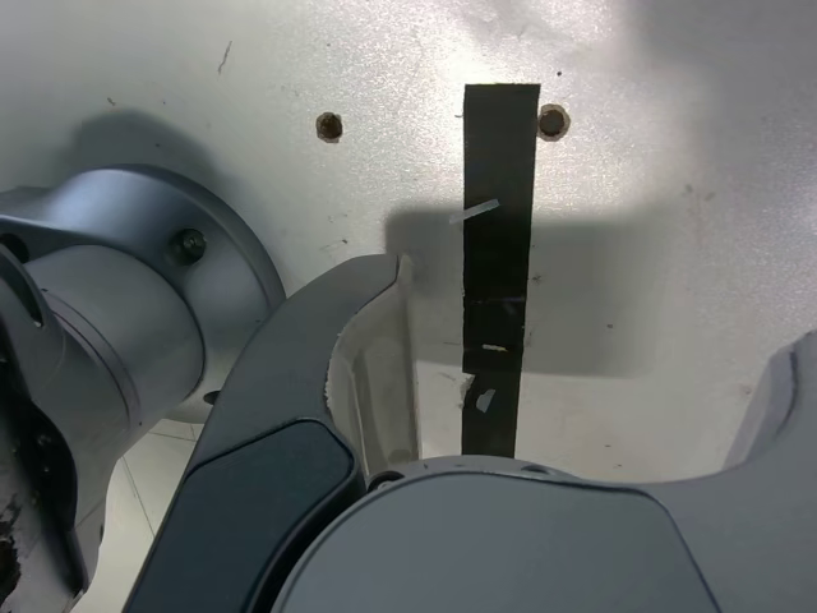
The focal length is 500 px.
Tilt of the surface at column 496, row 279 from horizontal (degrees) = 0
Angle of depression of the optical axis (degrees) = 60
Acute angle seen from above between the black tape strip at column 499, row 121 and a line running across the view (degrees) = 87
